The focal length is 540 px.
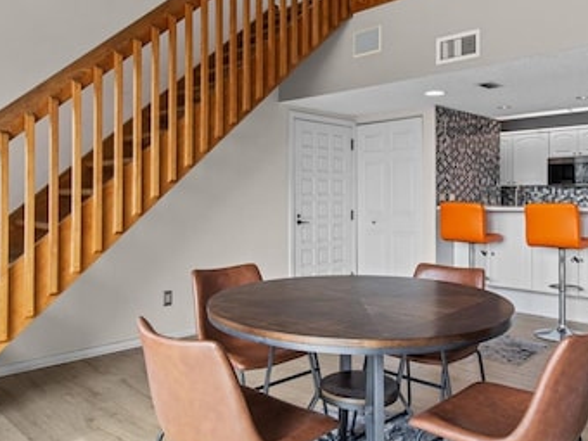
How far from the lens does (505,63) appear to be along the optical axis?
350cm

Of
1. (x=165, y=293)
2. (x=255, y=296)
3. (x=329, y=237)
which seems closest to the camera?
(x=255, y=296)

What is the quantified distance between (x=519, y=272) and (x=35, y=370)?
13.9 feet

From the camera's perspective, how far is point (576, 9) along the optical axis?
3.10 meters

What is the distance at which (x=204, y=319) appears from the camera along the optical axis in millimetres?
2656

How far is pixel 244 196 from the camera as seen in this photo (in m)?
5.05

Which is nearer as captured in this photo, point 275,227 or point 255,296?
point 255,296

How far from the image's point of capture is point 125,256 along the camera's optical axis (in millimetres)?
4303

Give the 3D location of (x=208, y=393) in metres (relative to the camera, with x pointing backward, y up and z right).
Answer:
(-1.52, -0.49, -0.24)

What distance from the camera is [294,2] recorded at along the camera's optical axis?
421cm

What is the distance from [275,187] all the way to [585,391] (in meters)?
3.94

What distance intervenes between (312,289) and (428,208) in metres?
3.44

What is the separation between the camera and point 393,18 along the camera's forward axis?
161 inches

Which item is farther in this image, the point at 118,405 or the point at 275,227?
the point at 275,227

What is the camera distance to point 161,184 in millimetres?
3356

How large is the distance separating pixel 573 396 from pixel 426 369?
2318mm

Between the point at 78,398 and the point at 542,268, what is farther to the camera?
the point at 542,268

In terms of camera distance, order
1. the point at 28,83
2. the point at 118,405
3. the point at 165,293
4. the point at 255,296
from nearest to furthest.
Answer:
the point at 255,296, the point at 118,405, the point at 28,83, the point at 165,293

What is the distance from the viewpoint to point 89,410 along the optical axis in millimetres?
3125

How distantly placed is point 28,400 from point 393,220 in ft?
12.6

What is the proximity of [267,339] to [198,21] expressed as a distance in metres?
3.64

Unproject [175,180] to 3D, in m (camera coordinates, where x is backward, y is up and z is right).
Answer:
(-3.41, 0.25, -0.74)

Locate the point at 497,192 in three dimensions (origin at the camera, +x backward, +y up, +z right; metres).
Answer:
(-6.94, 0.37, 2.70)
